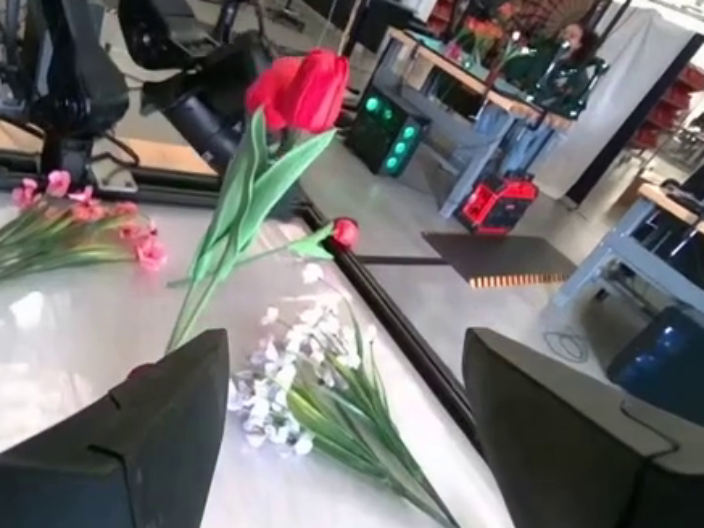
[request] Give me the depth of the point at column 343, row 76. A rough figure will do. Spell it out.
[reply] Twenty-nine centimetres.
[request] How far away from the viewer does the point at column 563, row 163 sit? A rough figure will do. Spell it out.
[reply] Four hundred ninety-nine centimetres.
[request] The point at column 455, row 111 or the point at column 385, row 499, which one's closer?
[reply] The point at column 385, row 499.
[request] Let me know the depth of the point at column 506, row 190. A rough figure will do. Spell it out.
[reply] Three hundred fifty-six centimetres.
